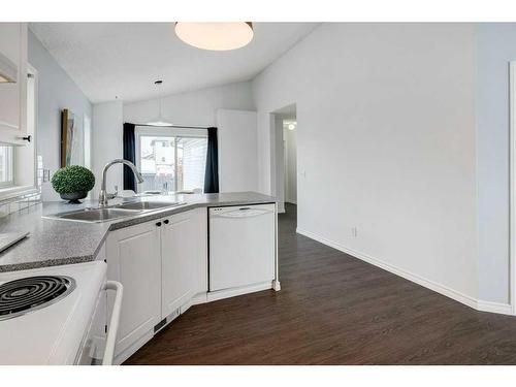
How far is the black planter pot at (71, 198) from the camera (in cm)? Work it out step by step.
Edges: (59, 195), (87, 193)
Real size ≈ 22.2 cm
Size in pixels = √((87 - 59)² + (195 - 193)²) = 28 px
Focal length ≈ 290 px
Depth = focal length · real size / size in pixels = 290 · 22.2 / 28 = 229.9 cm
